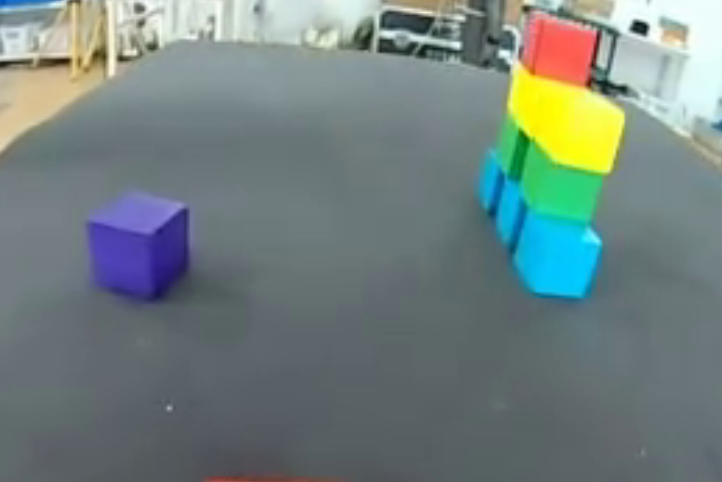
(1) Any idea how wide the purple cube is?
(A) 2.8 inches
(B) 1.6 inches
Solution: (B) 1.6 inches
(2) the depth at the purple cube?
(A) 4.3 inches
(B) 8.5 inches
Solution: (B) 8.5 inches
